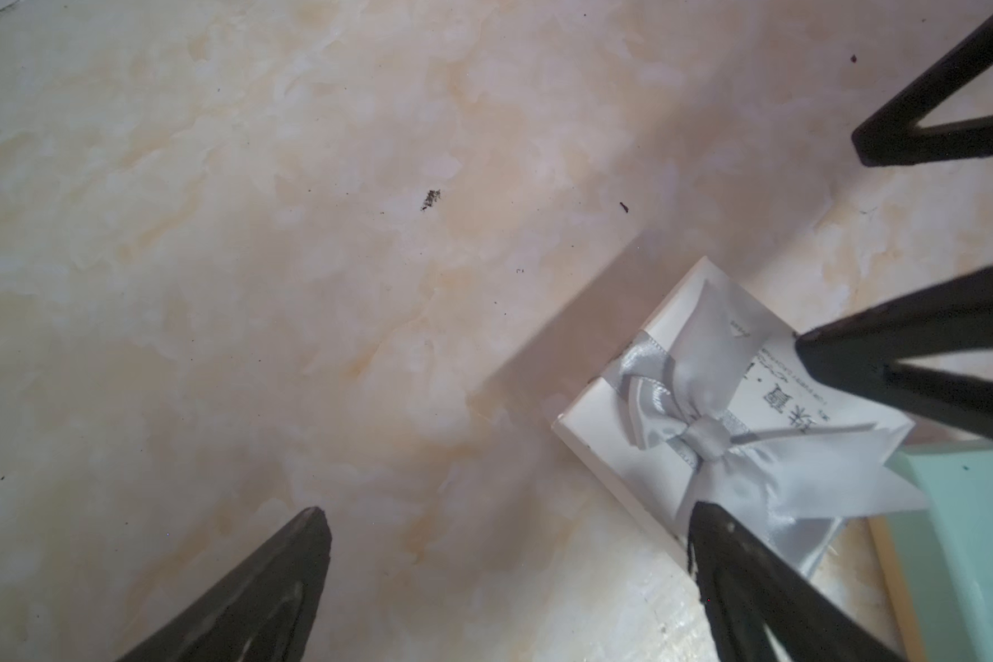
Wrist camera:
Want the white bow box at (782, 403) closer to the image centre? Push it from which side, right or left?
A. left
B. right
Answer: B
Which half of the picture (left or right) would you mask so that the silver bow at (789, 484) disappears?
A. right
B. left
Answer: A
